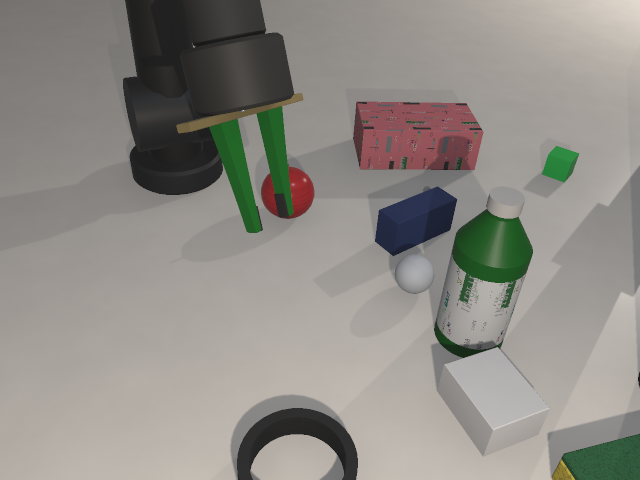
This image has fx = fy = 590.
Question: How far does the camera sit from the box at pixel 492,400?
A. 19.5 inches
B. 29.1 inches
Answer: A. 19.5 inches

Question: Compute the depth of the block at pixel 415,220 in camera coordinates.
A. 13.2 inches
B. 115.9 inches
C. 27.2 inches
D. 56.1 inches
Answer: C. 27.2 inches

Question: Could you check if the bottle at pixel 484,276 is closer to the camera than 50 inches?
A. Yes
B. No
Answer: A. Yes

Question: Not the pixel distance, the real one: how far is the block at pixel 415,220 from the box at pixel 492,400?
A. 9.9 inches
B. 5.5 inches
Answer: A. 9.9 inches

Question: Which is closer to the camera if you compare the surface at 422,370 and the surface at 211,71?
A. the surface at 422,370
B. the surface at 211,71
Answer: B. the surface at 211,71

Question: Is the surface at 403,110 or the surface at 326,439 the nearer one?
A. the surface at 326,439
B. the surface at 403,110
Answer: A. the surface at 326,439

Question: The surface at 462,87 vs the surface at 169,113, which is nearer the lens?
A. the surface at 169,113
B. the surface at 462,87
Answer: A. the surface at 169,113

